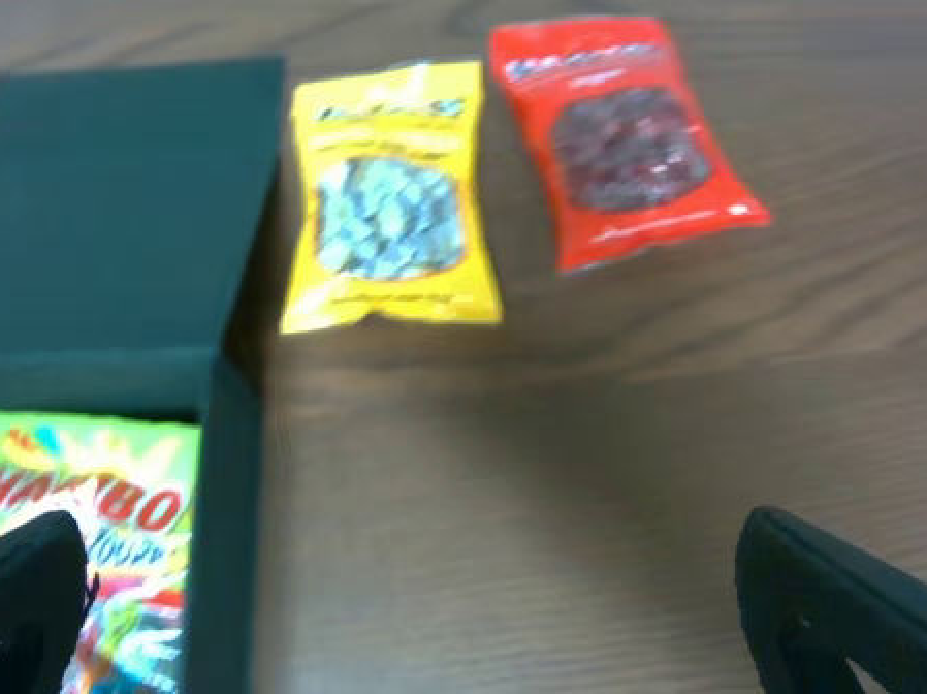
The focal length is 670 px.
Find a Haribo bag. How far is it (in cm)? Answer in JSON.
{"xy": [643, 186], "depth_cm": 35.4}
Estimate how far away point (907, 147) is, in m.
0.393
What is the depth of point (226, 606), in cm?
27.1
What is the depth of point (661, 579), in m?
0.303
